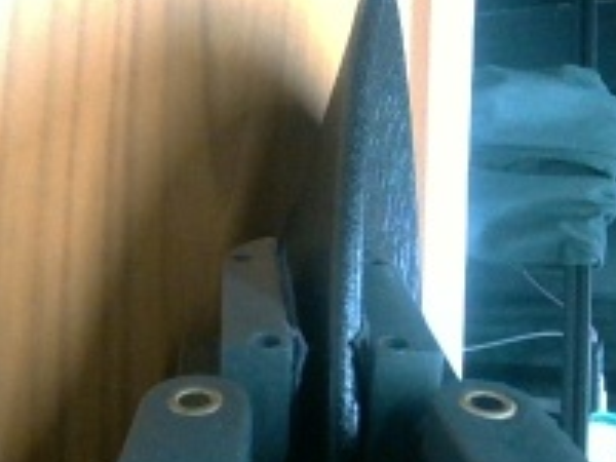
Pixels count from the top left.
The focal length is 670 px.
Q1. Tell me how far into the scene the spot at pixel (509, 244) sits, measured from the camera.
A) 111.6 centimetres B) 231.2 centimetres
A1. A)

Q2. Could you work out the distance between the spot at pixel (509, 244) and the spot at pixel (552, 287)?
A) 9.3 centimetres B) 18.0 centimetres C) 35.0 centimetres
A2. B)

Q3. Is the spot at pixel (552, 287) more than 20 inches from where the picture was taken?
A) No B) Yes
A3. B)

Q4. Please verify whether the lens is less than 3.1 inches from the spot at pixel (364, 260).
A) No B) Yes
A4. A)

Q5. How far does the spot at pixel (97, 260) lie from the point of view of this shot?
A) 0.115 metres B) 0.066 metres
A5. A)

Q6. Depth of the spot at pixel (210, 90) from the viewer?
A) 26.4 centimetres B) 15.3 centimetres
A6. B)

